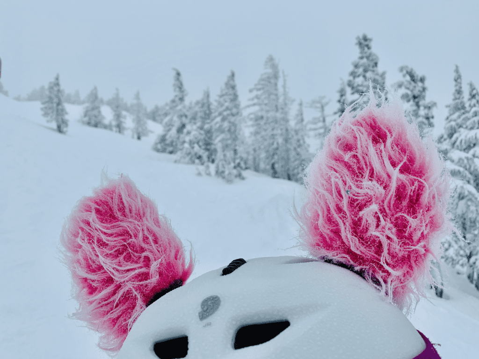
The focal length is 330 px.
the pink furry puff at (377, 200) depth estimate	22.3cm.
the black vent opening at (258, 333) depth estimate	21.6cm.
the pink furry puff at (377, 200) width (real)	10.6cm.
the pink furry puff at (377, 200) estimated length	15.1cm.
